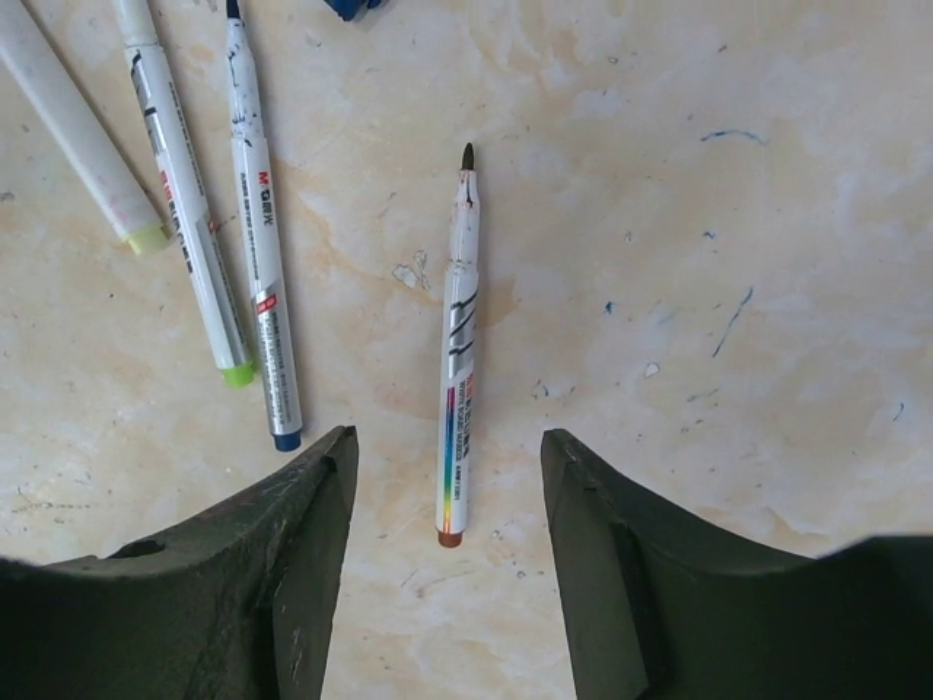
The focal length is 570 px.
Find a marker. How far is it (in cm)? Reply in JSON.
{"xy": [150, 73], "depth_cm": 15.2}
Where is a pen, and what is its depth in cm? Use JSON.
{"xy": [461, 280], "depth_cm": 16.9}
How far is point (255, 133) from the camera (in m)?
0.16
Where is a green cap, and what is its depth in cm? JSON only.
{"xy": [147, 239], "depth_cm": 17.1}
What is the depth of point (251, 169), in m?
0.16
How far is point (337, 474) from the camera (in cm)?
11.9
